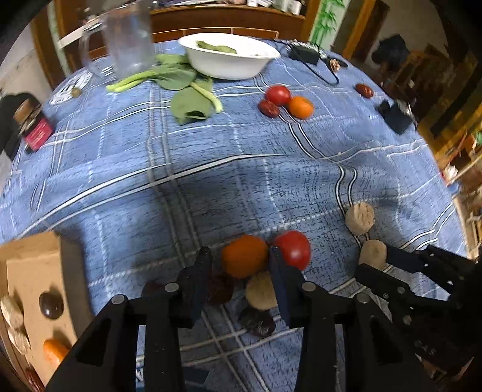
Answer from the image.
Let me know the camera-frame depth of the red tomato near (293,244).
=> In this image, the depth of the red tomato near (293,244) is roughly 120mm.
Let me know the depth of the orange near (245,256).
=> In this image, the depth of the orange near (245,256) is roughly 111mm.
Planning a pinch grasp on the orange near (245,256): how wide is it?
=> The width of the orange near (245,256) is 32mm.
